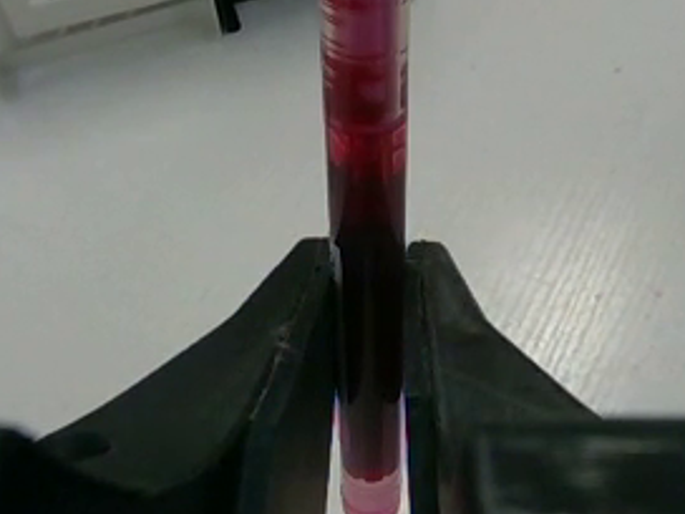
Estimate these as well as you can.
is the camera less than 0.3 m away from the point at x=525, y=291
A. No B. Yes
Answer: A. No
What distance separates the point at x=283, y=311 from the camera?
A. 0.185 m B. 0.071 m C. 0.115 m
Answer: C. 0.115 m
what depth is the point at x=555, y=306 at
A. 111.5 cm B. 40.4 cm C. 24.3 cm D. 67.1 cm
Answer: B. 40.4 cm
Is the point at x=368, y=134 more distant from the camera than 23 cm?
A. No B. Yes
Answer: A. No
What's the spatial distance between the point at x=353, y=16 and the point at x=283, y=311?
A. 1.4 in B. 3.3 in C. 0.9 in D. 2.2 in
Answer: A. 1.4 in
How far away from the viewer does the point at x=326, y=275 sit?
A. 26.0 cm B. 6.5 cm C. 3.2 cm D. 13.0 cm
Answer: D. 13.0 cm
